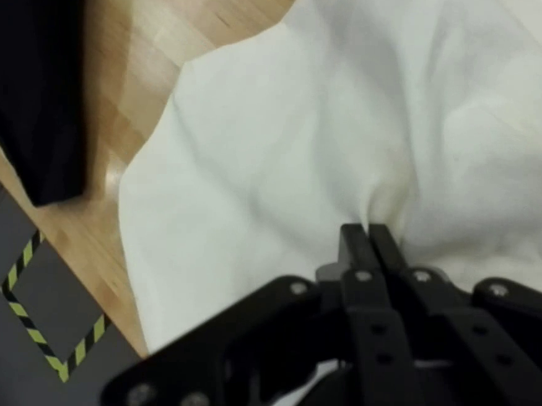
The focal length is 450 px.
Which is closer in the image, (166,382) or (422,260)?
(166,382)

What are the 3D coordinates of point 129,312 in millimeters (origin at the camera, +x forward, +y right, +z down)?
(342, -106, 82)

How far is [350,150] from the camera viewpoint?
0.179 metres

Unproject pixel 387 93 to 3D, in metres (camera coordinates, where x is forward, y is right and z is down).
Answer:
(0.179, 0.046, -0.044)

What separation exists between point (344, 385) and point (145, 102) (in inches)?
10.78

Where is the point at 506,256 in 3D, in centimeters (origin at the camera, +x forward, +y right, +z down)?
(15.6, 8.2, 1.9)

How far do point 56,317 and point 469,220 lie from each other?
1.812m

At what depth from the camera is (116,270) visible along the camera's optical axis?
347 millimetres

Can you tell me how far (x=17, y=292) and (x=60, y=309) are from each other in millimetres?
232

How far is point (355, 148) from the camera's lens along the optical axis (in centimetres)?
17.8

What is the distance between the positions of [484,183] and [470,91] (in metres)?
0.035

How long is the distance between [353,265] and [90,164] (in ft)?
0.871

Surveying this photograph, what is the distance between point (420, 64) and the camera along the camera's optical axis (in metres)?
0.168

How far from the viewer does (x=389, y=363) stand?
0.276 feet

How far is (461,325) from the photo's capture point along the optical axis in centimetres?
9.6

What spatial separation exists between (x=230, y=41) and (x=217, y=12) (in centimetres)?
1.9

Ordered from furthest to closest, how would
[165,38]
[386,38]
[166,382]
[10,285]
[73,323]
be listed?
1. [10,285]
2. [73,323]
3. [165,38]
4. [386,38]
5. [166,382]

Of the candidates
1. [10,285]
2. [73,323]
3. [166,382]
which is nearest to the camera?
[166,382]

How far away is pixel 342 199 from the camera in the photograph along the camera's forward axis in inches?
6.93

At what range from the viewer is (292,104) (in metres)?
0.200

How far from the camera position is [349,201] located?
6.81 inches

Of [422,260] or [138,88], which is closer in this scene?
[422,260]

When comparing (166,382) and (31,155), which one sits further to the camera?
(31,155)
